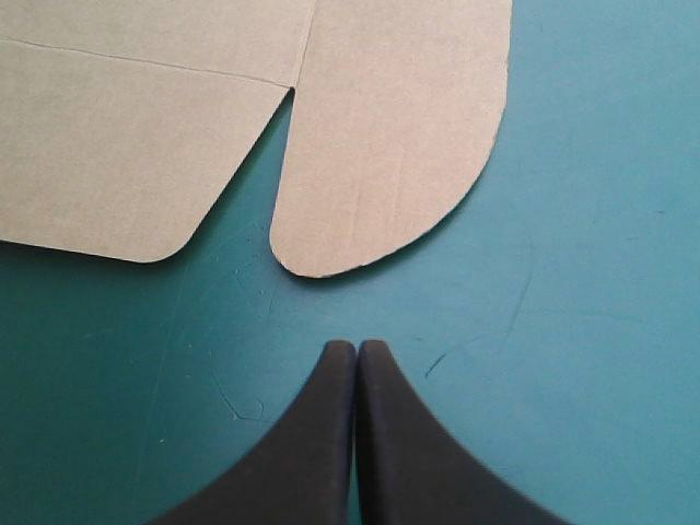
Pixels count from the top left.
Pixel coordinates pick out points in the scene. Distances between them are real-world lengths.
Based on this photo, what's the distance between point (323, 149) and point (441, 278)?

approximately 3.0 in

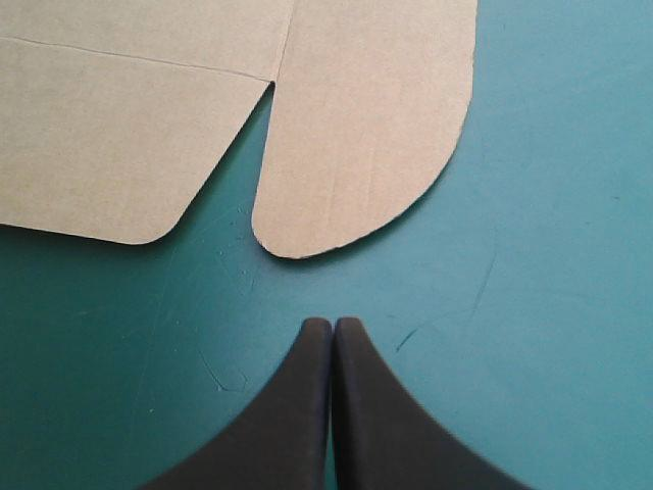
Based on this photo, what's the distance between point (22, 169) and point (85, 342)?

approximately 3.5 in

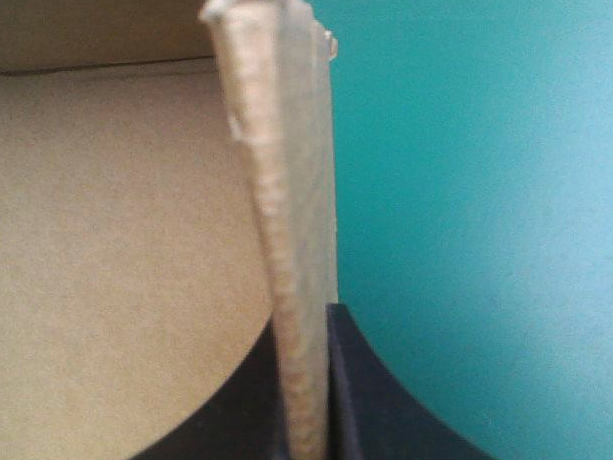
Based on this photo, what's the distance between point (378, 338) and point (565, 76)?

approximately 8.4 in

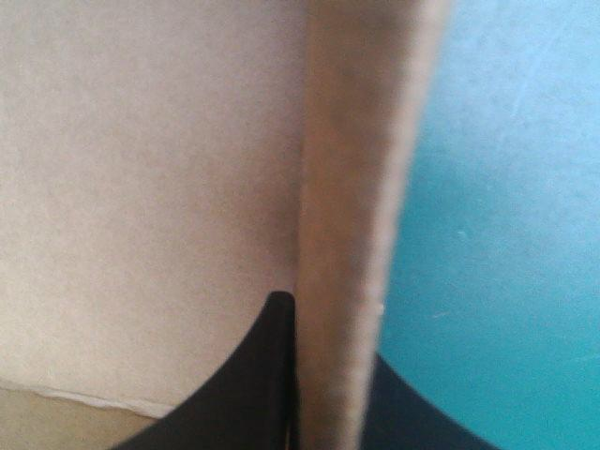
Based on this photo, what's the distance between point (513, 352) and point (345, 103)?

approximately 3.7 in

